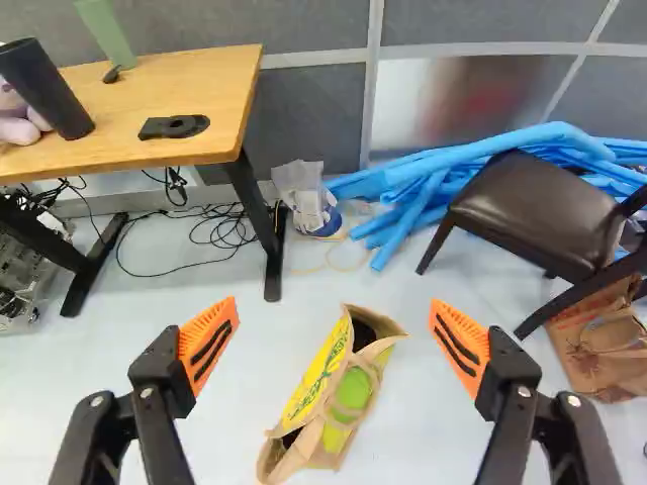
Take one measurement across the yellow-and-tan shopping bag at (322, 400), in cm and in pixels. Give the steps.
True span ≈ 21.7 cm
Opposite edges: (297, 386), (360, 421)
Apparent span = √((360 − 297)² + (421 − 386)²) = 72 px
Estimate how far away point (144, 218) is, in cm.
134.6
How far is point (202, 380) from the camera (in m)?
0.133
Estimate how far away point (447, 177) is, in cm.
113.4
